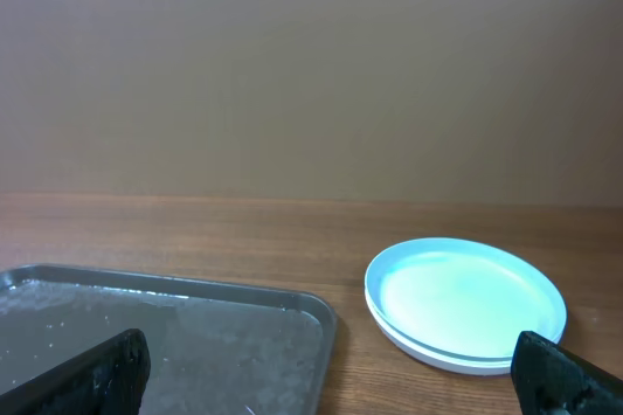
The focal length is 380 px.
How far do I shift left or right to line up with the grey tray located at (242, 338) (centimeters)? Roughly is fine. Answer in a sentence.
The left-right offset of the grey tray located at (242, 338) with respect to the end effector is 8 cm to the left.

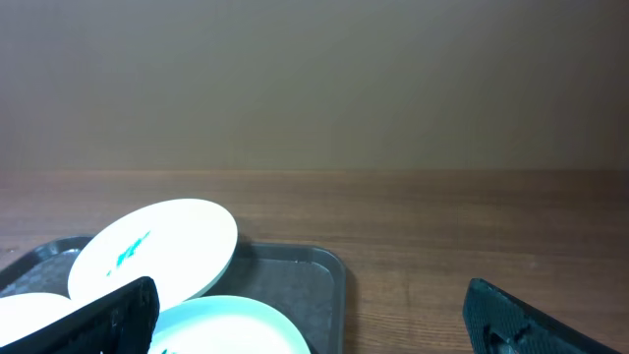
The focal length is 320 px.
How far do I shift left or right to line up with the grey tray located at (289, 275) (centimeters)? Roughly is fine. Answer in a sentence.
The left-right offset of the grey tray located at (289, 275) with respect to the end effector is 3 cm to the left.

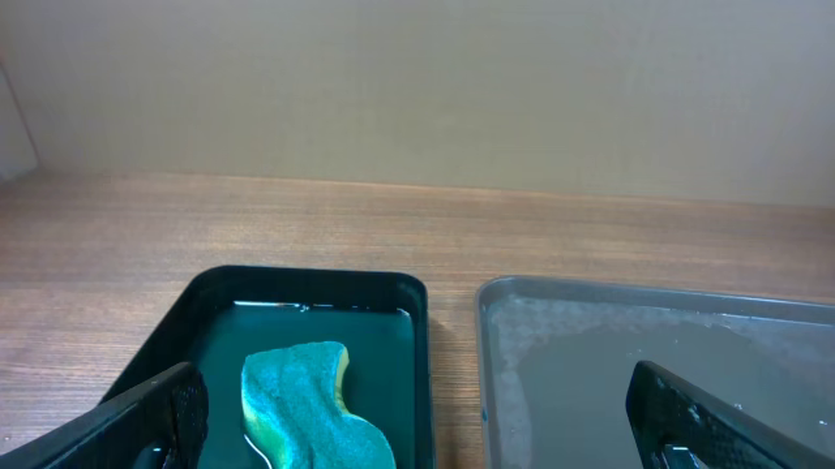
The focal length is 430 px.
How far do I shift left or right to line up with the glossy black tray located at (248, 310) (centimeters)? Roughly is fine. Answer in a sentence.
The left-right offset of the glossy black tray located at (248, 310) with respect to the end effector is 14 cm to the left.

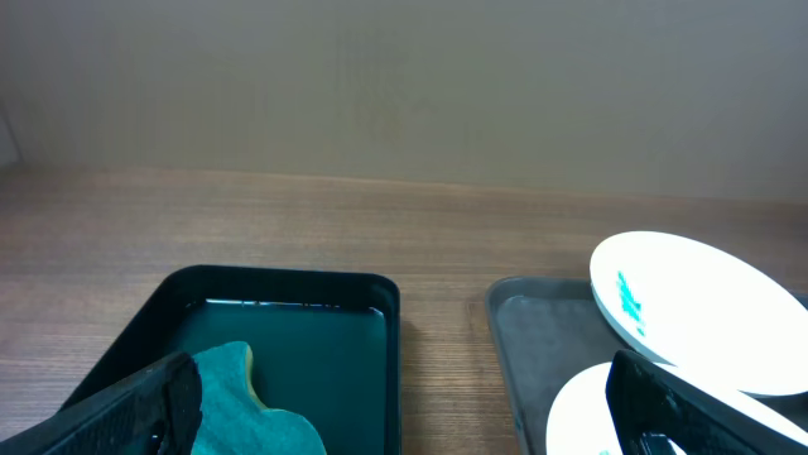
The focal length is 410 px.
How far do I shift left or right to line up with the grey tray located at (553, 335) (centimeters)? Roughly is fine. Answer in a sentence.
The left-right offset of the grey tray located at (553, 335) with respect to the end effector is 13 cm to the right.

